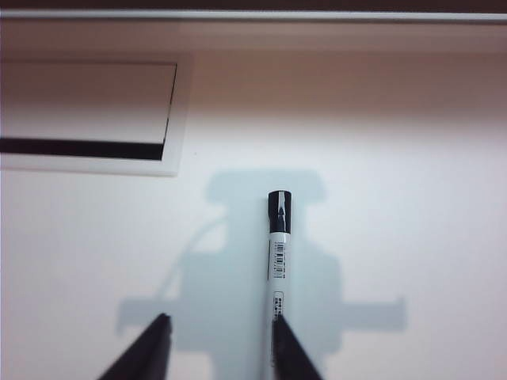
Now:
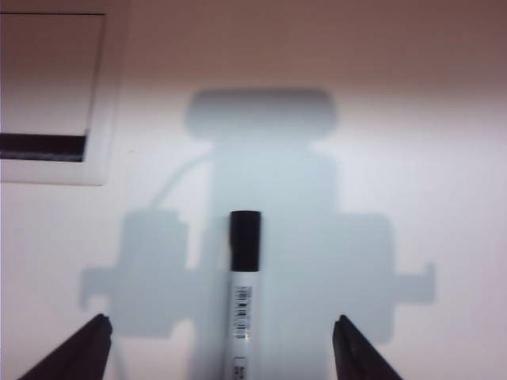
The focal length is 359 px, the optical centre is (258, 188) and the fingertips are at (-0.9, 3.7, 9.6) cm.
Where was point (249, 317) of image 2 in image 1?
[284, 263]
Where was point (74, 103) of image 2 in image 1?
[155, 122]
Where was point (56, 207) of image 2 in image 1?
[141, 190]
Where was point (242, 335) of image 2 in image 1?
[280, 275]
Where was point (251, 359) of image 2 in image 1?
[286, 296]
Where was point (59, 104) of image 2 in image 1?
[145, 123]
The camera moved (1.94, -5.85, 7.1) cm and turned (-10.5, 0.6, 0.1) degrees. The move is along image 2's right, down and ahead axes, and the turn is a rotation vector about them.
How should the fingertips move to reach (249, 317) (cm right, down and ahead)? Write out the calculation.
Match in image 1: (284, 263)
Lens distortion: small
Corrected for the turn = (284, 263) rotated by (10.5, -0.6, -0.1) degrees = (280, 196)
Parallax in y = 196 - 317 = -121 px
Pixels from centre = 196 - 188 = 8 px
Depth = (focal length × move down - pixels from centre × move ahead) / parallax = (359 × (-5.85) - 8 × 7.1) / (-121) = (-2100.15 - 56.8) / (-121) = -2156.95 / (-121) = 17.8 cm
Right of the camera = (x - centre x) × depth / focal length = (249 - 258) × 17.8 / 359 = -0.4 cm
Down from the camera = (y - centre y) × depth / focal length = (317 - 188) × 17.8 / 359 = 6.4 cm
From the fingertips = (right, down, depth) - fingertips = (-0.4, 6.4, 17.8) - (-0.9, 3.7, 9.6) = (0.5, 2.7, 8.2) cm
Between the fingers? no
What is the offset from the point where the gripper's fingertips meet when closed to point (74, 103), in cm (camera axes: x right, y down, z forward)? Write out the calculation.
Match in image 1: (155, 122)
Lens distortion: small
Corrected for the turn = (155, 122) rotated by (10.5, -0.6, -0.1) degrees = (145, 51)
Parallax in x = 145 - 74 = 71 px
Pixels from centre = 145 - 258 = -113 px
Depth = (focal length × move right - pixels from centre × move ahead) / parallax = (359 × 1.94 - (-113) × 7.1) / 71 = (696.46 - (-802.3)) / 71 = 1498.76 / 71 = 21.1 cm
Right of the camera = (x - centre x) × depth / focal length = (74 - 258) × 21.1 / 359 = -10.8 cm
Down from the camera = (y - centre y) × depth / focal length = (103 - 188) × 21.1 / 359 = -5.0 cm
From the fingertips = (right, down, depth) - fingertips = (-10.8, -5.0, 21.1) - (-0.9, 3.7, 9.6) = (-9.9, -8.7, 11.5) cm
Between the fingers? no
